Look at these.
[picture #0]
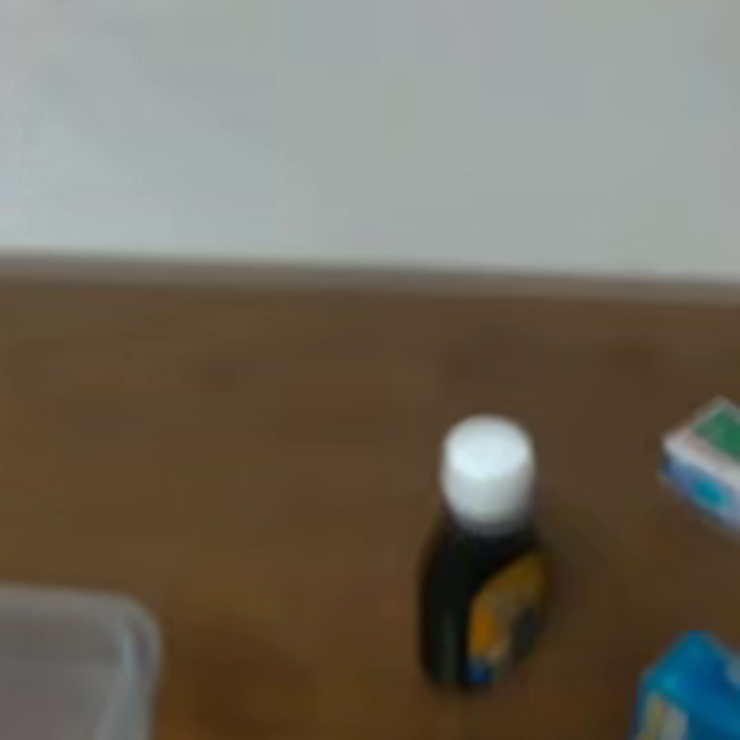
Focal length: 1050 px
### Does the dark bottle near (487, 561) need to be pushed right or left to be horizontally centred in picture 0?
left

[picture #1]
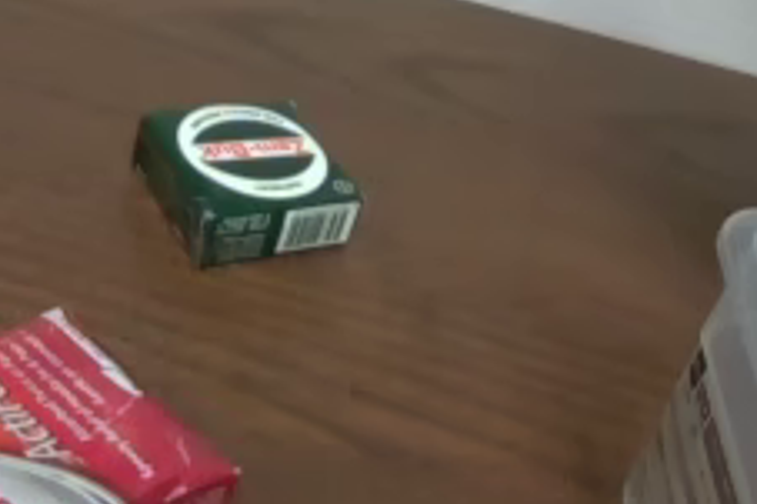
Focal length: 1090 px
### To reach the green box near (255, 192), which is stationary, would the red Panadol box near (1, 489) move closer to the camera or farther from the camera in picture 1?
farther

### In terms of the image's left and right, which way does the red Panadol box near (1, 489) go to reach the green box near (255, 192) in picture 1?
right

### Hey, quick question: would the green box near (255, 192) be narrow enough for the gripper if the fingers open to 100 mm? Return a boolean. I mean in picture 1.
true

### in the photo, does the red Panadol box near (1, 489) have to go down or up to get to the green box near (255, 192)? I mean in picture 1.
up

